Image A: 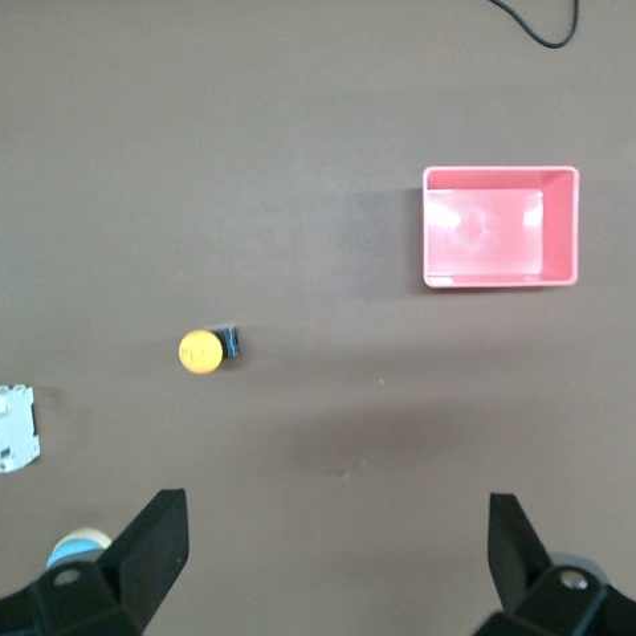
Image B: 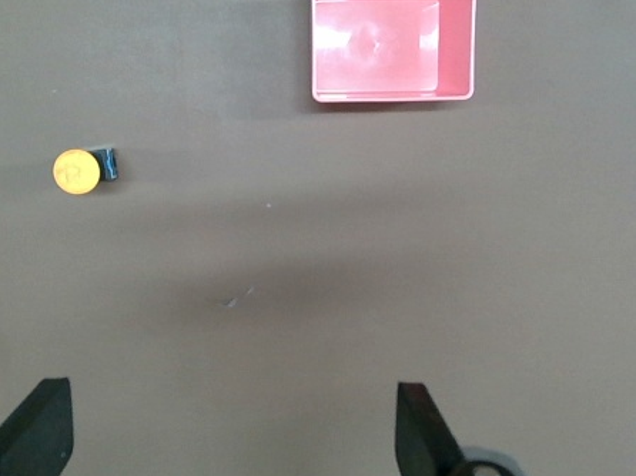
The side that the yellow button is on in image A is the left.
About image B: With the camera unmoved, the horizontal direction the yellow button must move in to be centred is right.
